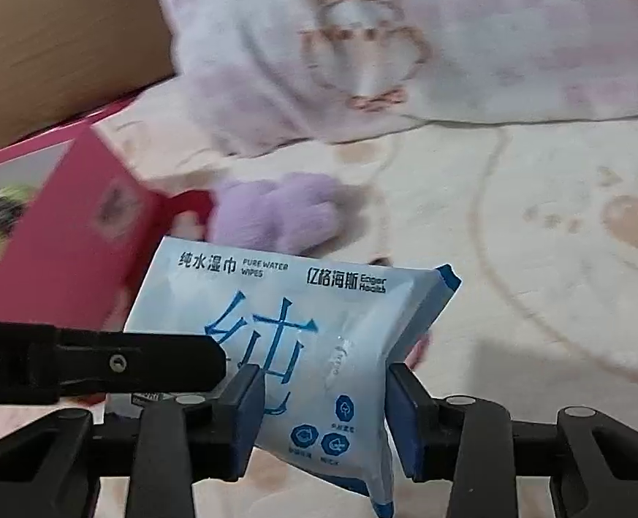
Q1. Distance from camera to point column 220, row 11: does it exceed 27 centimetres?
A1. Yes

Q2. Which is farther from the spot the photo was taken from, point column 563, row 23 or point column 6, row 77?
A2. point column 6, row 77

Q3. From the camera, how far is point column 237, row 67? (Unit: centimetres) Roughly is fine.
A3. 41

Q4. Can you tell how far point column 373, row 347 is from the camera? (Unit: centimetres) Roughly is fine.
A4. 14

Q5. How much distance separates the camera from point column 243, row 319? (Unit: centimetres) Roughly is fine.
A5. 17

